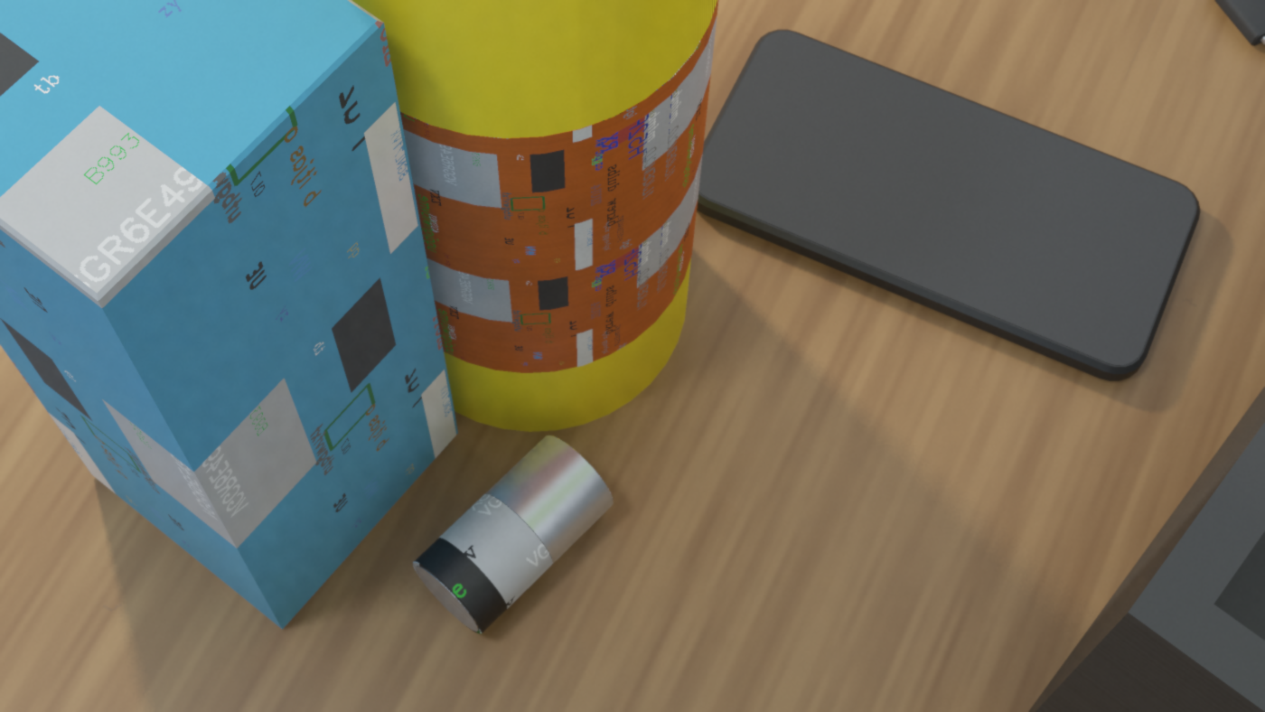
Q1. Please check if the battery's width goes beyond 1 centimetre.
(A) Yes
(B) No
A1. A

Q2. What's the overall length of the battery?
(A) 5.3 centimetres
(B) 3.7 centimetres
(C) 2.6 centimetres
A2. A

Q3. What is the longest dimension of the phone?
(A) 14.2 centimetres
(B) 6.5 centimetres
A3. A

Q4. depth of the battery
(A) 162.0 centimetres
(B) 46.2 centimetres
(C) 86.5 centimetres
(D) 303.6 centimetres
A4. B

